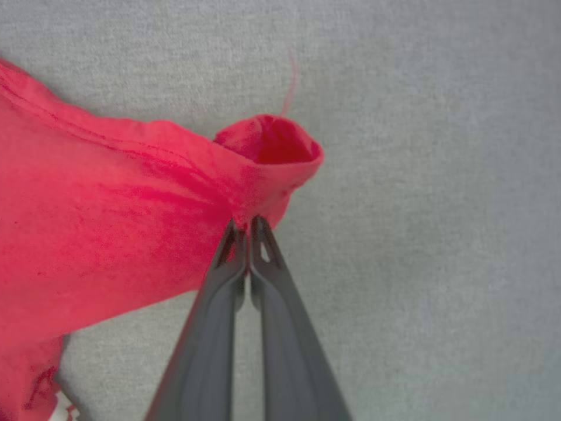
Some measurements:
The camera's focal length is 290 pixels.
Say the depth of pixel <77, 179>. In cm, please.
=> 14.3
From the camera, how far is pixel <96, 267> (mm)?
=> 151
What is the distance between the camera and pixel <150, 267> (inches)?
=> 6.1
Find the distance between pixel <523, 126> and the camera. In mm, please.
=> 187
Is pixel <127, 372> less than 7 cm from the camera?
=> Nope
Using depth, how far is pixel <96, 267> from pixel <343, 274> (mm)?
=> 142
